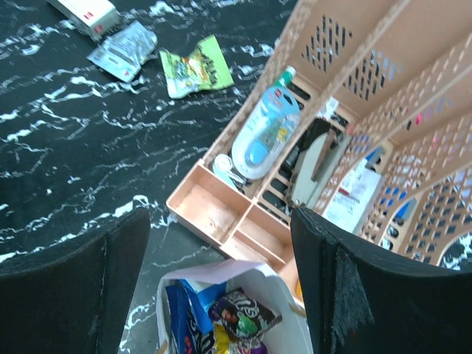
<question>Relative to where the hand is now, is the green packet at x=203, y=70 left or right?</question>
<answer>Easy: left.</answer>
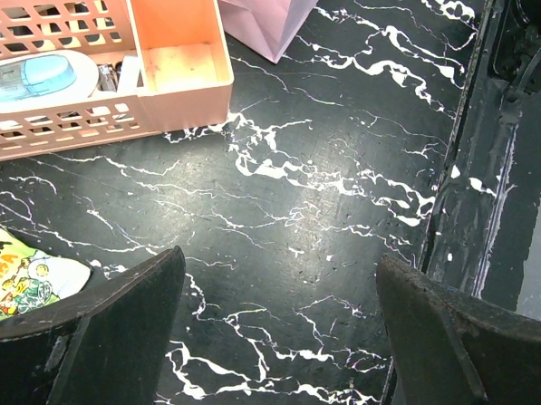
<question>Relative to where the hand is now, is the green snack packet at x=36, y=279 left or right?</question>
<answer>Easy: left.</answer>
